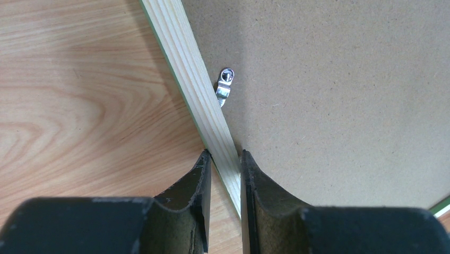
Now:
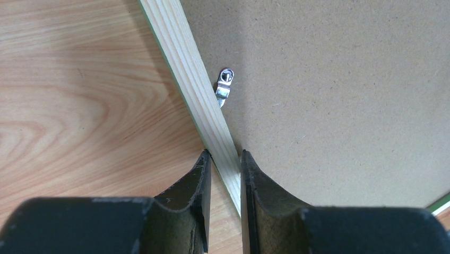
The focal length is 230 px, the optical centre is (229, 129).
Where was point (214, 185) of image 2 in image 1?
[213, 185]
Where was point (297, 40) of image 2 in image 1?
[294, 40]
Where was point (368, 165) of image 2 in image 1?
[368, 166]
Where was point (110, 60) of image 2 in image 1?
[106, 61]
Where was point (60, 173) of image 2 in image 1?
[57, 174]
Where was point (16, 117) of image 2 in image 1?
[13, 118]
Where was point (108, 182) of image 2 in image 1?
[105, 183]
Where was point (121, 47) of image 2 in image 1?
[117, 48]
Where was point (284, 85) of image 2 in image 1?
[281, 85]
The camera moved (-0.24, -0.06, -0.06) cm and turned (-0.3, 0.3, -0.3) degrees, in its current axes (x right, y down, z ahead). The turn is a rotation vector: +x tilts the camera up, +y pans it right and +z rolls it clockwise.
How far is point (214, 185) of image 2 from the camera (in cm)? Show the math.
Match in image 1: (213, 185)
Lens distortion: small
With the camera's turn undone = (213, 185) rotated by (0.3, -0.3, 0.3) degrees = (212, 184)
Disparity in x = 212 - 214 = -2 px, too small to triangulate
Depth: about 17.0 cm
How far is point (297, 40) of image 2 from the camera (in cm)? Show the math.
Match in image 1: (294, 40)
Lens distortion: small
With the camera's turn undone = (294, 40) rotated by (0.3, -0.3, 0.3) degrees = (293, 39)
Disparity in x = 293 - 297 = -4 px, too small to triangulate
Depth: about 13.6 cm
